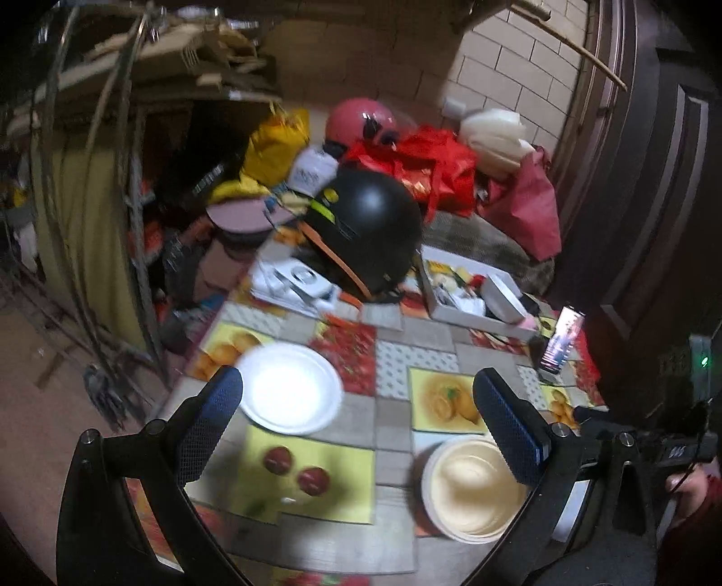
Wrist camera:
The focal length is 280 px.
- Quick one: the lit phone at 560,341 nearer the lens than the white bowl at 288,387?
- No
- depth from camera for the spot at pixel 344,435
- 33.0 cm
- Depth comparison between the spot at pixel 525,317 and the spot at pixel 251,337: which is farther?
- The spot at pixel 525,317
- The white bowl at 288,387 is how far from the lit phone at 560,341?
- 56.8 cm
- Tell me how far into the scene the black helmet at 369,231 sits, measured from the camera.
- 45.9 cm
